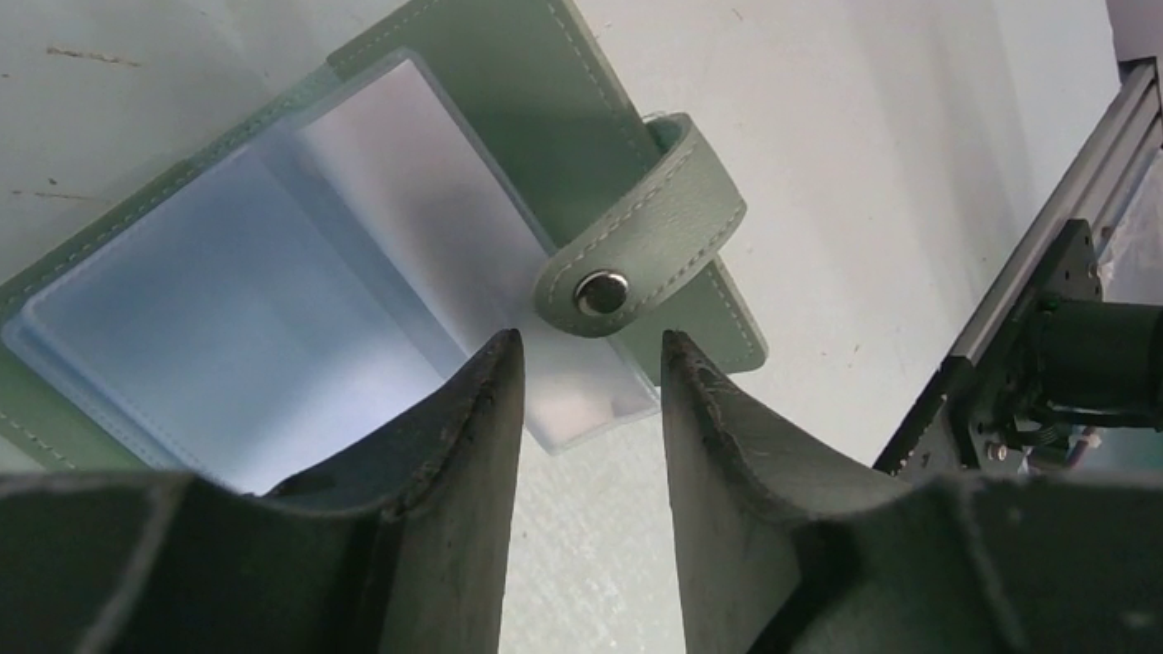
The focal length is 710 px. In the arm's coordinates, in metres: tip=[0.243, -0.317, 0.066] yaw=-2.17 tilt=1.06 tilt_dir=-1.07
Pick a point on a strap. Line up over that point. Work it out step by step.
Strap: at (645, 248)
Spot straight below the gripper: (580, 343)
Offset right in the image ≈ -0.002 m
Offset up in the image ≈ 0.019 m
Image right, in the arm's axes = (cos(yaw), sin(yaw)) = (cos(-2.17), sin(-2.17)) = (-0.564, -0.826)
Image up, in the arm's axes = (-sin(yaw), cos(yaw)) = (0.826, -0.564)
Move = offset right · image right + offset up · image up = -0.002 · (-0.564, -0.826) + 0.019 · (0.826, -0.564) = (0.017, -0.009) m
Goal = tip + move = (0.243, -0.317) + (0.017, -0.009) = (0.260, -0.326) m
Distance to move = √(0.017² + (-0.009)²) = 0.019 m
Lined up already (within 0.02 m)? 0.019 < 0.02, so yes
